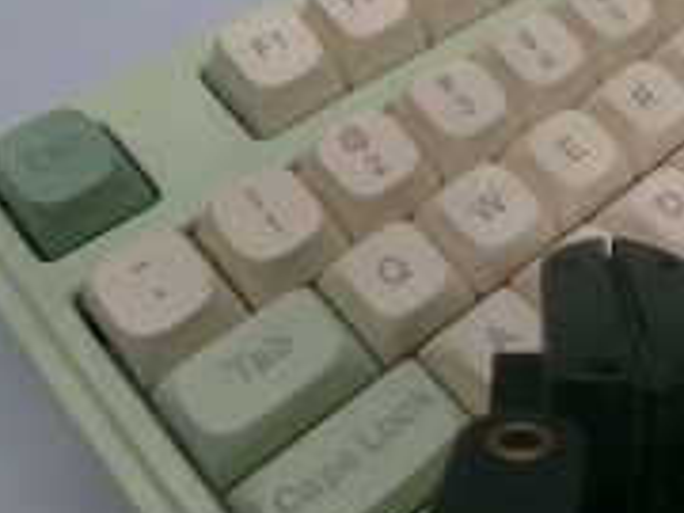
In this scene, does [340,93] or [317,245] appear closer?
[317,245]

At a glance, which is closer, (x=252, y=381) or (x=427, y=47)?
(x=252, y=381)

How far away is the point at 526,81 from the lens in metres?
0.141

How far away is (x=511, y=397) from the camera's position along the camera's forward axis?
3.23 inches

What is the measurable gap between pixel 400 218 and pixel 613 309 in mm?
58

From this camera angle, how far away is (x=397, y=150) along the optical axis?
0.135m

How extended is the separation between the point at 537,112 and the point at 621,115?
0.015 m

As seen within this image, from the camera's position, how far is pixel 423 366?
4.80 inches

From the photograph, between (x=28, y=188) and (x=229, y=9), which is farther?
(x=229, y=9)

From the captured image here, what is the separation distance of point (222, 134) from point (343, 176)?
2.6cm

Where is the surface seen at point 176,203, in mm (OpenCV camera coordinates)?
(-25, -9, 140)

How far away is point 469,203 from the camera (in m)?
0.131

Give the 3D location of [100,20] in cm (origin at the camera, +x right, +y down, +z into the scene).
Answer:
(-5.5, -5.6, 21.0)

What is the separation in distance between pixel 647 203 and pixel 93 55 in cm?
13.5

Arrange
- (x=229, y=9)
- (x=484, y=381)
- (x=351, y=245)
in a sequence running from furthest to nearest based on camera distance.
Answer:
1. (x=229, y=9)
2. (x=351, y=245)
3. (x=484, y=381)

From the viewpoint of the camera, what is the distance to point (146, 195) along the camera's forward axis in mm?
141

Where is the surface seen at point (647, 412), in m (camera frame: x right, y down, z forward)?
(0.028, 0.014, 0.071)

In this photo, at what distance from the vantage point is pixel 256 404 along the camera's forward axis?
11.6 cm

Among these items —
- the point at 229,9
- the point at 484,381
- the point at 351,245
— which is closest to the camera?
the point at 484,381

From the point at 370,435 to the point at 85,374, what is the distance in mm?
42

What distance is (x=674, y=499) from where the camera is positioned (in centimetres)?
7.1

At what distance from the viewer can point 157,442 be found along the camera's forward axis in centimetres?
12.0
